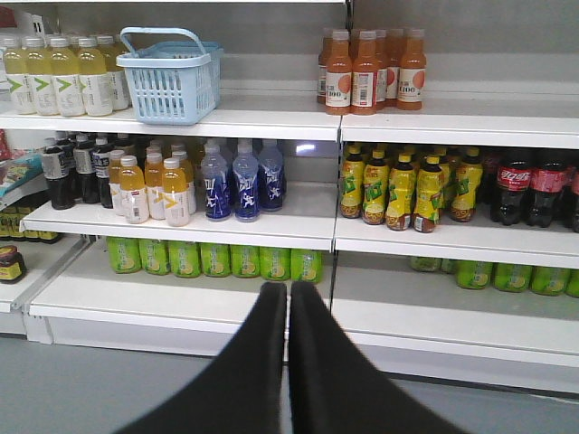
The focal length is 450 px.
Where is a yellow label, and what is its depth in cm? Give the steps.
Location: (469, 175)
Endpoints: (464, 210), (470, 164)
Span in pixels = sqrt((470 - 464)^2 + (210 - 164)^2) = 46 px
Physical span: about 12.8 cm
Depth = focal length * physical span / span in pixels = 450 * 12.8 / 46 = 125.2 cm
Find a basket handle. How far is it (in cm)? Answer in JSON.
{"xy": [149, 31], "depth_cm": 97.0}
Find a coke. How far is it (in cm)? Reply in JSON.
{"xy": [513, 174], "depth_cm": 115.7}
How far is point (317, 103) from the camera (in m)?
1.268
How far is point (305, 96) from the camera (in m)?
1.352
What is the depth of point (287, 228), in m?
1.221
